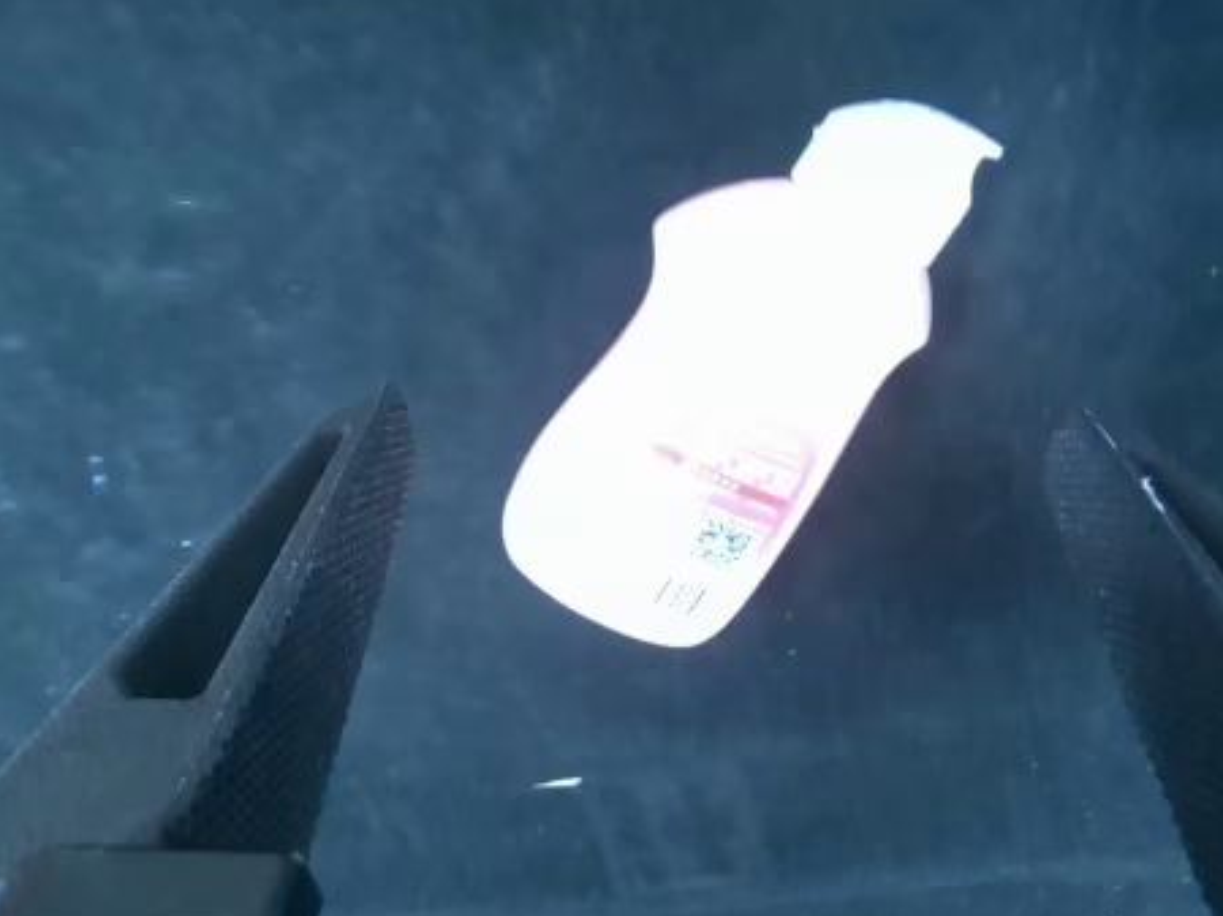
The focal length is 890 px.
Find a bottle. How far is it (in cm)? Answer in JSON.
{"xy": [683, 458], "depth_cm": 15.8}
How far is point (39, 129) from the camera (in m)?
0.170
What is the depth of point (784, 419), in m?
0.153
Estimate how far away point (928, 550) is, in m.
0.196
